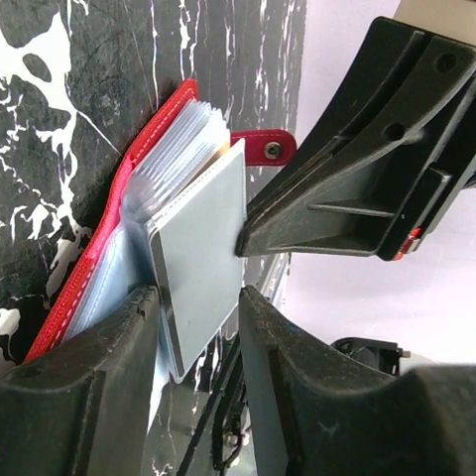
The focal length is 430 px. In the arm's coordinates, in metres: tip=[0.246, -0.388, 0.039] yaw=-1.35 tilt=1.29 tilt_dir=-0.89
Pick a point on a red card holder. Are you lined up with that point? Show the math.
Red card holder: pixel (271, 144)
Where the gripper would land if lowered vertically: (179, 290)
Error right in the picture ≈ 0.095 m
Error up in the picture ≈ 0.033 m
Picture right, in the arm's axes = (cos(yaw), sin(yaw)) = (cos(-1.35), sin(-1.35)) = (0.219, -0.976)
Picture up, in the arm's axes = (-sin(yaw), cos(yaw)) = (0.976, 0.219)
Move = error right · picture right + error up · picture up = 0.095 · (0.219, -0.976) + 0.033 · (0.976, 0.219) = (0.053, -0.085) m
Goal = tip + move = (0.246, -0.388) + (0.053, -0.085) = (0.299, -0.473) m
Length of the move = √(0.053² + (-0.085)²) = 0.100 m
Lined up (within 0.02 m)? 0.100 ≥ 0.02, so no
